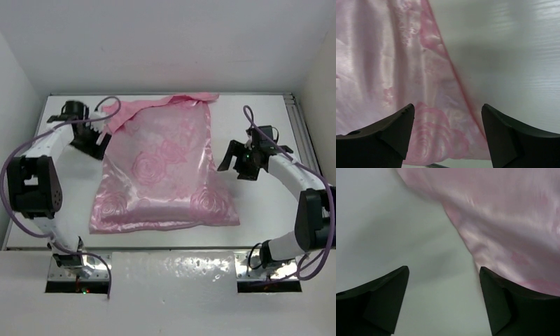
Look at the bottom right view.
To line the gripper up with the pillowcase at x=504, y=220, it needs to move 0.08 meters right.
